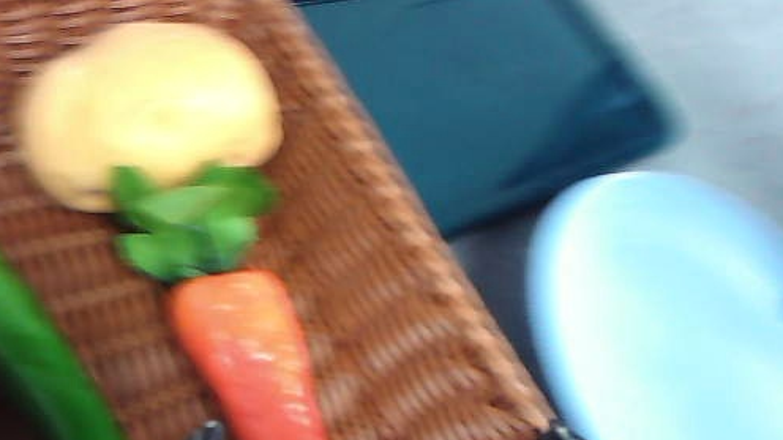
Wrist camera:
The green pepper doesn't move. Which direction in the frame, up or down, does the carrot have to travel to reach it? up
Suppose the fingers open to 3 centimeters. Is the potato too wide to slip between them? yes
Relative to the basket seen at [404, 350], tell me if the carrot is right or left in the image. left
Would a person carrying the potato over to the carrot have to move it toward the right or the left side of the photo? right
The green pepper is the destination. Which way should the carrot be pushed: left or right? left
Please state whether the green pepper is down or up from the potato in the image frame. down
